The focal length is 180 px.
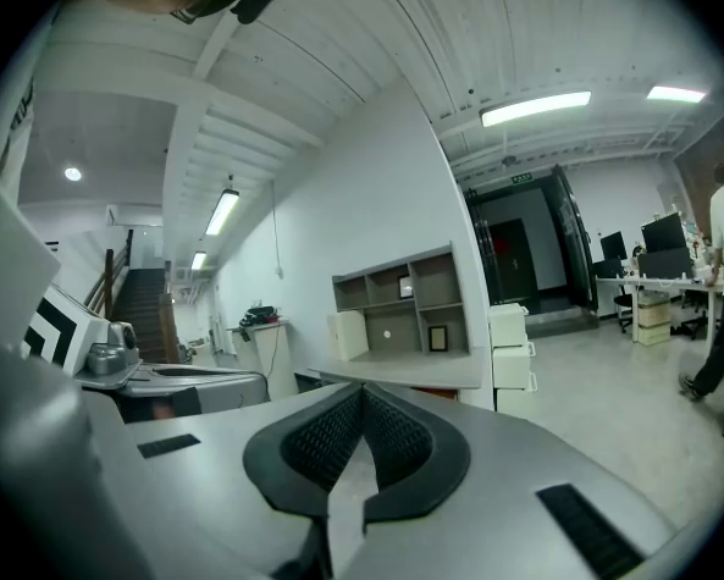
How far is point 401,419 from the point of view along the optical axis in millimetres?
73

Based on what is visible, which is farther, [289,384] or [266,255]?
[266,255]

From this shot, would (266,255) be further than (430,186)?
Yes

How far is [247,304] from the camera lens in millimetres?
2787

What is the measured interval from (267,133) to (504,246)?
5240mm

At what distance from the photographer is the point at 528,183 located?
2.275 metres

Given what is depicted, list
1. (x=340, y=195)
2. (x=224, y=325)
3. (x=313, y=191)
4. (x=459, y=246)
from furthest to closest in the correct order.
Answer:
(x=224, y=325)
(x=313, y=191)
(x=340, y=195)
(x=459, y=246)

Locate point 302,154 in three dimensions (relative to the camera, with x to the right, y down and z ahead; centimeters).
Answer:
(-68.7, -153.4, 176.8)

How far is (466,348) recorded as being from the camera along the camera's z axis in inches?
36.76

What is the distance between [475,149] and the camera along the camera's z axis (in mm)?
1864

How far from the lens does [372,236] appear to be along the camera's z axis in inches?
50.49

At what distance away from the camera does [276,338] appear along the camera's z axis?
1.508 m

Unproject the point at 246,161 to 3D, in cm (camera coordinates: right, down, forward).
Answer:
(-134.4, -147.2, 167.7)

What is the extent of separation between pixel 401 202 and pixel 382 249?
0.345 meters

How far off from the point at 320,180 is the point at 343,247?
2.499ft

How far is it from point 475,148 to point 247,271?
3.807 m

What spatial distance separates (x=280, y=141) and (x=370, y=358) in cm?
226.3

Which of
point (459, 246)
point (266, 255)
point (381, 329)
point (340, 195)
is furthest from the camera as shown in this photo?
point (266, 255)

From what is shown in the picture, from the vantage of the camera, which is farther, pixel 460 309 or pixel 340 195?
pixel 340 195

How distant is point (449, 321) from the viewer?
100.2 cm

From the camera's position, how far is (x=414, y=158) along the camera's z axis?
105.4 cm

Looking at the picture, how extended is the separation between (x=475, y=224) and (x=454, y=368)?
4.360 m

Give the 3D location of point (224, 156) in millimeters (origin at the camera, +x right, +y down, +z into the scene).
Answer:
(-1512, -1444, 1480)
